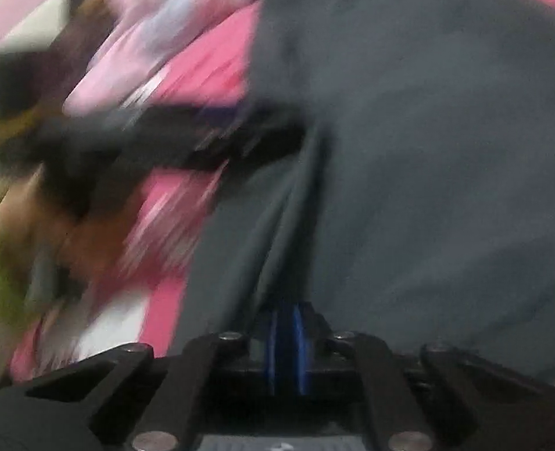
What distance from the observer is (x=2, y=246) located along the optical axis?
280 millimetres

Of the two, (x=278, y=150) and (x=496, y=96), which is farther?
(x=278, y=150)

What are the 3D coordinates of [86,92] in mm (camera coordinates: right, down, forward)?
(-415, -287, 859)

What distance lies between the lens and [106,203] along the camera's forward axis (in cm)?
27.2

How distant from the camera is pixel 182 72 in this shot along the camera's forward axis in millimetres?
664

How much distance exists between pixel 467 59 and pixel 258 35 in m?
0.26

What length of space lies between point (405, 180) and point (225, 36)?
22.05 inches

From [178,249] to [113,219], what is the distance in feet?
0.16

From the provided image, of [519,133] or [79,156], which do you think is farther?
[79,156]

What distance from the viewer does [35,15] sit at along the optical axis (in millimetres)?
1207

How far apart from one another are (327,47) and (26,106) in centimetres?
21.4

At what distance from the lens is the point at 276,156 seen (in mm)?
237

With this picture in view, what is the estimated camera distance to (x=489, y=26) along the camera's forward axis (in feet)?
0.60

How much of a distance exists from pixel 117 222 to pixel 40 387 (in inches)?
9.08

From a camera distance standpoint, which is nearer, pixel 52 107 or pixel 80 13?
pixel 52 107

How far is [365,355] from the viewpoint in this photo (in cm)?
8.5

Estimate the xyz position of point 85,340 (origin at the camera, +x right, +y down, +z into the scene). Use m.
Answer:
(-0.144, 0.086, 0.300)

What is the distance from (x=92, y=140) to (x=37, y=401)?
177 millimetres

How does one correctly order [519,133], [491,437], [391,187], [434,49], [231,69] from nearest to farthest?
1. [491,437]
2. [519,133]
3. [391,187]
4. [434,49]
5. [231,69]

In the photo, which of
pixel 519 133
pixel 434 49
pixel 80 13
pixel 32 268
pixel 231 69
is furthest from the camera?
pixel 80 13

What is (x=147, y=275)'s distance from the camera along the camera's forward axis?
0.947ft

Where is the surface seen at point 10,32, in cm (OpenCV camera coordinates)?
(-89.8, -64.2, 117.1)

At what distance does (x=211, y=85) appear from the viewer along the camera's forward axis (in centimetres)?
50.8
